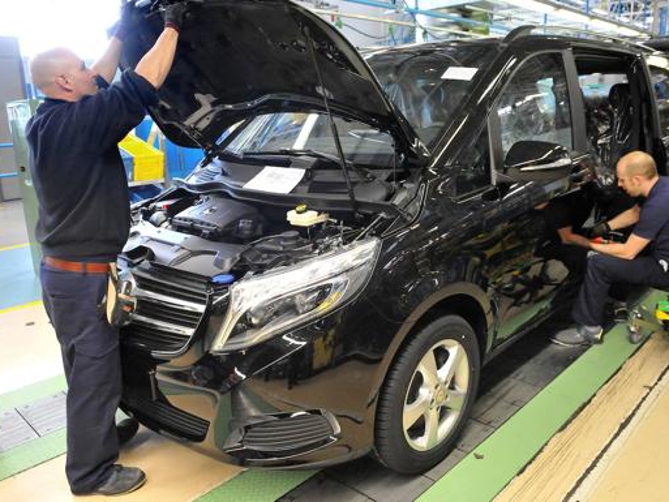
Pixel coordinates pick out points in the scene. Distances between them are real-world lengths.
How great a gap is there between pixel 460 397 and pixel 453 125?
111cm

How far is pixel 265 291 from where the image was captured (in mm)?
1875

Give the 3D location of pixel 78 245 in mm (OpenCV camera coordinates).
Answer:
(-898, -18, 2105)

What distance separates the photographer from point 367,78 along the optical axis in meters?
2.02

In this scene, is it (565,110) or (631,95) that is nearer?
(565,110)

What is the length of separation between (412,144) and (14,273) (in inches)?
186

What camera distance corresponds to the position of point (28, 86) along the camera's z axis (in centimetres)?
950

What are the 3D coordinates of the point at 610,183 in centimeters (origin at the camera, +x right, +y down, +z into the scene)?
(164, -40, 343)

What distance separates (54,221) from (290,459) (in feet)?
3.81

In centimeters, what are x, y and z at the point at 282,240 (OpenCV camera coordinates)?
(-19, -4, 214)

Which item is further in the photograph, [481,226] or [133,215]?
[133,215]

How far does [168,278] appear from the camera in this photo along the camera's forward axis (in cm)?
208

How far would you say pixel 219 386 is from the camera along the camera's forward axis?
1.84m

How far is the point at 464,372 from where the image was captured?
239 cm

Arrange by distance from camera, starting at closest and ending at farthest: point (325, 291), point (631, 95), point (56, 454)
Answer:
point (325, 291), point (56, 454), point (631, 95)

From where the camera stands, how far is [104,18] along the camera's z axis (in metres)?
7.55

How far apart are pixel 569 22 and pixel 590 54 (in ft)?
29.3

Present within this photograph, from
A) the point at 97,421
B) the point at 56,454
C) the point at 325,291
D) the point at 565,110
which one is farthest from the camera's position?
the point at 565,110

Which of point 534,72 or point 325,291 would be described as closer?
point 325,291

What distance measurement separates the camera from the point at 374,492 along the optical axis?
2.25m

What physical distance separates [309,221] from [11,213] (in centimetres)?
810

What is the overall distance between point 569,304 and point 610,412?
868mm

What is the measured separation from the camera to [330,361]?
184 cm
